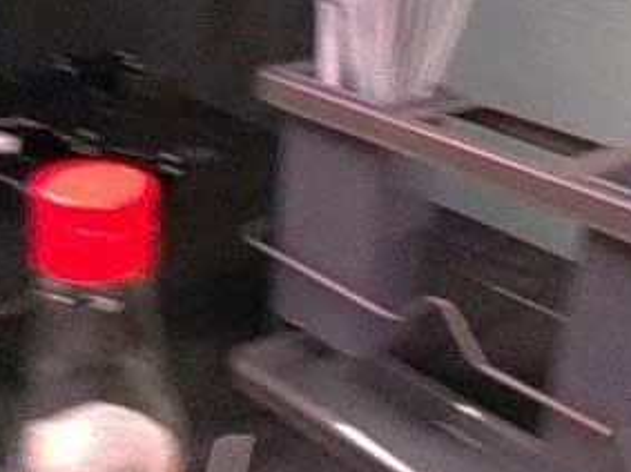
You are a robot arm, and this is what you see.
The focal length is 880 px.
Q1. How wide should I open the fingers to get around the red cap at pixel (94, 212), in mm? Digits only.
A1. 31

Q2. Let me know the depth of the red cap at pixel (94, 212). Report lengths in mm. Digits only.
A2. 211

